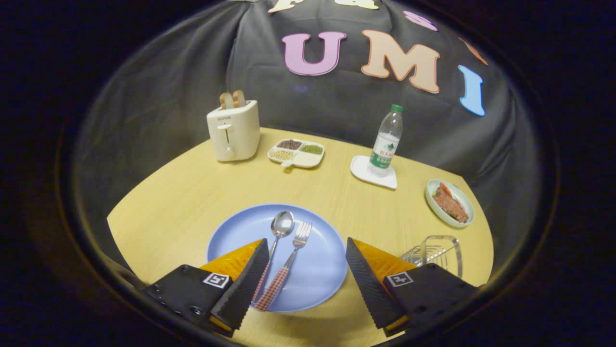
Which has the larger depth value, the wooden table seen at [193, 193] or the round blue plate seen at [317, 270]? wooden table
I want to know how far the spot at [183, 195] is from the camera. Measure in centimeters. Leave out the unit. 29.6
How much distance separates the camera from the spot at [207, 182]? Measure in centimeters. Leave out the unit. 34.4
